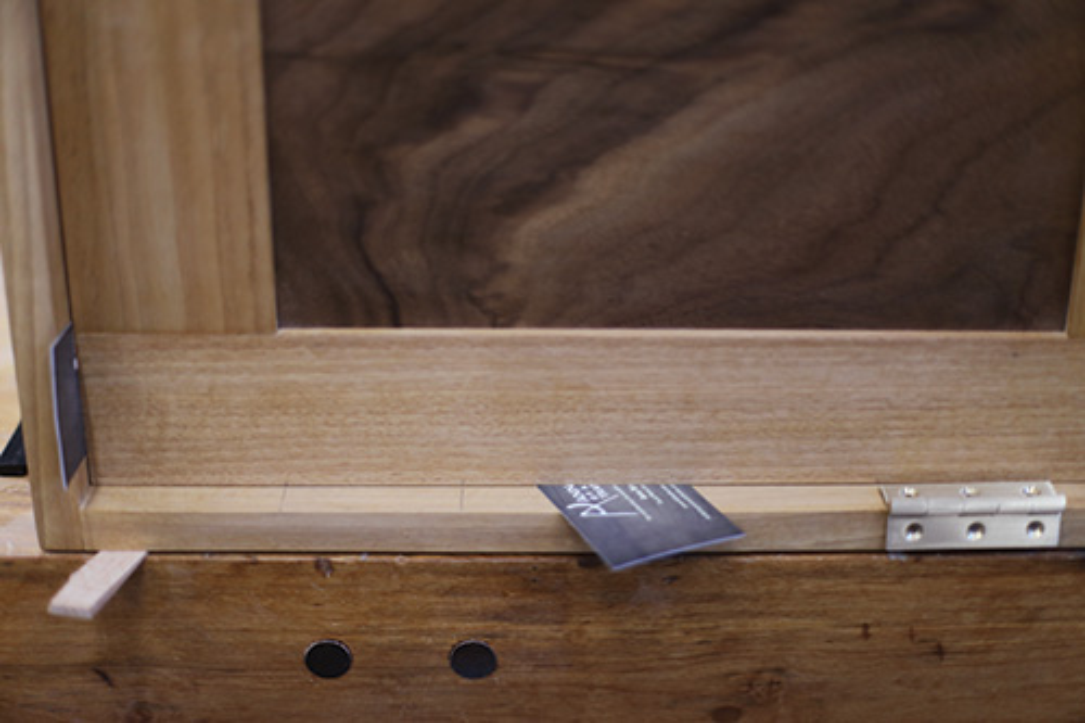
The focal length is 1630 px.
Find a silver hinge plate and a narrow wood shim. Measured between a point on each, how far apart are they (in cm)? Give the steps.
Silver hinge plate: at (973, 515), depth ≈ 65.8 cm
Narrow wood shim: at (96, 582), depth ≈ 62.5 cm
Difference in the image plane ≈ 34.5 cm
Depth difference = 65.8 − 62.5 = 3.3 cm
Total distance = √(difference in the image plane² + depth difference²) = √(34.5² + 3.3²) = 34.7 cm
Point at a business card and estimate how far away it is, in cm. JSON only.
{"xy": [641, 519], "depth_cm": 64.1}
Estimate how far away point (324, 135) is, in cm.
62.5
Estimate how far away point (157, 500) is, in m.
0.657
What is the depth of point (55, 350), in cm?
62.5
